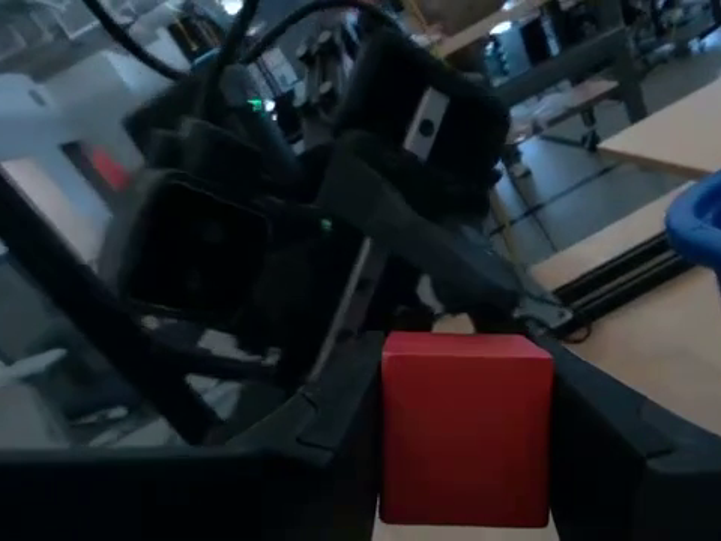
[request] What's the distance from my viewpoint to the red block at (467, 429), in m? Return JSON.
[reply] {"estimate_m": 0.083}
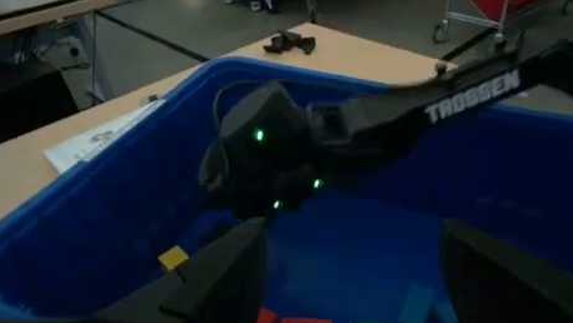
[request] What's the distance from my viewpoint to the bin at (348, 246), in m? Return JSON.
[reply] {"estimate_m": 0.582}
